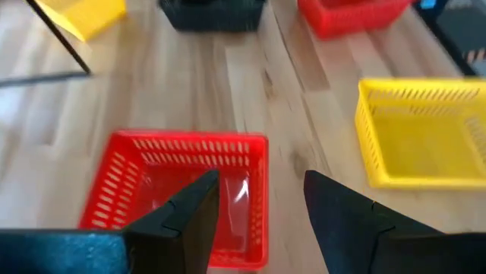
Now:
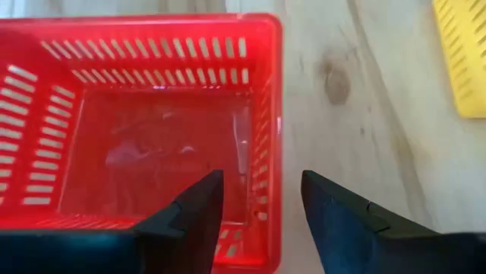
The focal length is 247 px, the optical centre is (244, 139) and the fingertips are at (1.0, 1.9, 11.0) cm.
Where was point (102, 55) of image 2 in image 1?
[166, 148]
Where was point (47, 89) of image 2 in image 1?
[127, 165]
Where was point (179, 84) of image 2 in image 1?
[207, 163]
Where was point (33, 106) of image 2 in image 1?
[121, 175]
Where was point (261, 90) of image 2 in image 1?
[256, 170]
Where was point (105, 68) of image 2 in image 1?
[163, 154]
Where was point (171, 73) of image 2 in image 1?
[203, 158]
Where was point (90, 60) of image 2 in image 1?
[156, 149]
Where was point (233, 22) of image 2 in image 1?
[241, 137]
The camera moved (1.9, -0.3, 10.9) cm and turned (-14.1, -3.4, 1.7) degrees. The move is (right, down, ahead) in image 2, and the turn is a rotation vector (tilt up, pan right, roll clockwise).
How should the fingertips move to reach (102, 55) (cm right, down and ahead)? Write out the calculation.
Match in image 1: (166, 148)
Lens distortion: small
Corrected for the turn = (166, 148) rotated by (14.1, 3.4, -1.7) degrees = (180, 89)
Disparity in x = 180 - 102 = 78 px
Pixels from centre = 180 - 244 = -64 px
Depth = (focal length * move right - pixels from centre * move ahead) / disparity = (247 * 1.9 - (-64) * 10.9) / 78 = (469.3 - (-697.6)) / 78 = 1166.9 / 78 = 15.0 cm
Right of the camera = (x - centre x) * depth / focal length = (102 - 244) * 15.0 / 247 = -8.6 cm
Down from the camera = (y - centre y) * depth / focal length = (55 - 139) * 15.0 / 247 = -5.1 cm
From the fingertips = (right, down, depth) - fingertips = (-8.6, -5.1, 15.0) - (1.0, 1.9, 11.0) = (-9.6, -7.0, 4.0) cm
Between the fingers? no
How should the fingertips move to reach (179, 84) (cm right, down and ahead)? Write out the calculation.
Match in image 1: (207, 163)
Lens distortion: small
Corrected for the turn = (207, 163) rotated by (14.1, 3.4, -1.7) degrees = (222, 103)
Disparity in x = 222 - 179 = 43 px
Pixels from centre = 222 - 244 = -22 px
Depth = (focal length * move right - pixels from centre * move ahead) / disparity = (247 * 1.9 - (-22) * 10.9) / 43 = (469.3 - (-239.8)) / 43 = 709.1 / 43 = 16.5 cm
Right of the camera = (x - centre x) * depth / focal length = (179 - 244) * 16.5 / 247 = -4.3 cm
Down from the camera = (y - centre y) * depth / focal length = (84 - 139) * 16.5 / 247 = -3.7 cm
From the fingertips = (right, down, depth) - fingertips = (-4.3, -3.7, 16.5) - (1.0, 1.9, 11.0) = (-5.3, -5.6, 5.5) cm
Between the fingers? no
